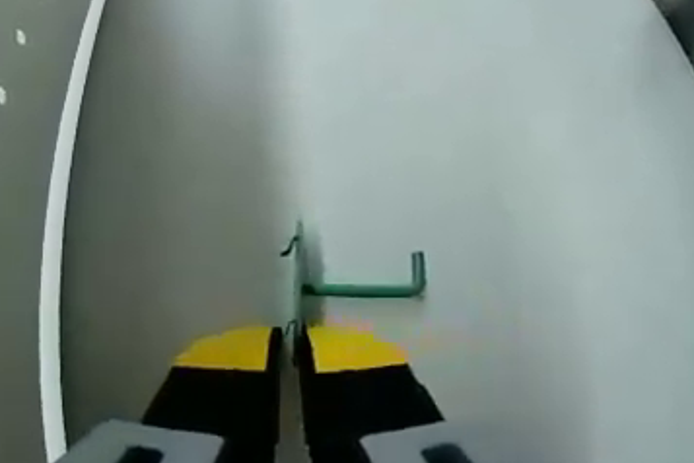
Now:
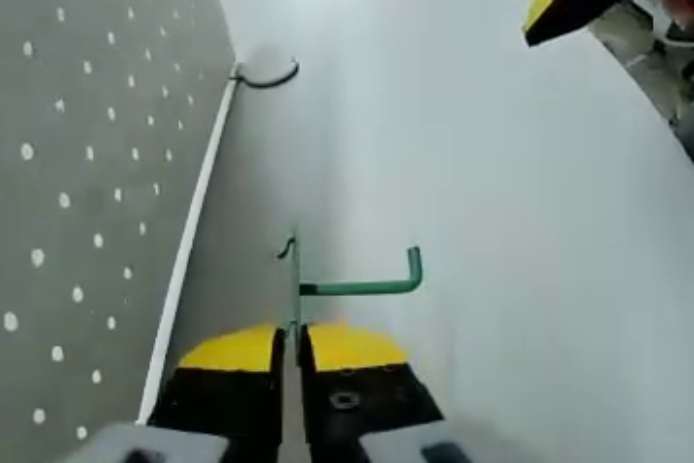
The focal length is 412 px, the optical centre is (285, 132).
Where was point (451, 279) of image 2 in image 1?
[425, 140]
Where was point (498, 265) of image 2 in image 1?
[481, 125]
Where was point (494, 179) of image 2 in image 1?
[464, 20]
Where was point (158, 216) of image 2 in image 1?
[28, 78]
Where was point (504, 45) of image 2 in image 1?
out of view
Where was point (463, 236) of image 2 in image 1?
[433, 85]
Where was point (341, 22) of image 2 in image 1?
out of view
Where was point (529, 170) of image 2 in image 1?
[503, 14]
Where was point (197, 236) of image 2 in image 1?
[86, 99]
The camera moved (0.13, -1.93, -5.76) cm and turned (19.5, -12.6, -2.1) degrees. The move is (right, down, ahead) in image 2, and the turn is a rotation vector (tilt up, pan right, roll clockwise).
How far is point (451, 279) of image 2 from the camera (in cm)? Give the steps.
Match in image 1: (425, 140)
Lens distortion: too large to triangulate
Estimated depth: about 18.8 cm
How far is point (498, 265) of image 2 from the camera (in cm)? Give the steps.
Match in image 1: (481, 125)
Lens distortion: too large to triangulate
Estimated depth: about 18.6 cm
